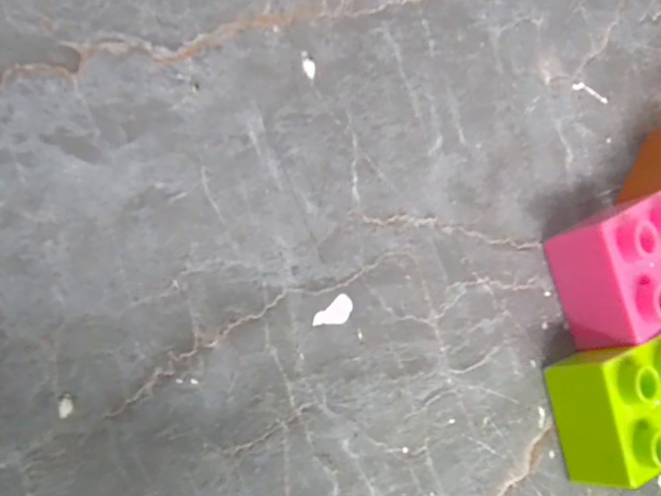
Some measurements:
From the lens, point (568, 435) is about 18.6cm away.
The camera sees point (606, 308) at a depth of 18.8cm.
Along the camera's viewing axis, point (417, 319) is 16.9cm out.
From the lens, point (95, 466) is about 11.8cm away.
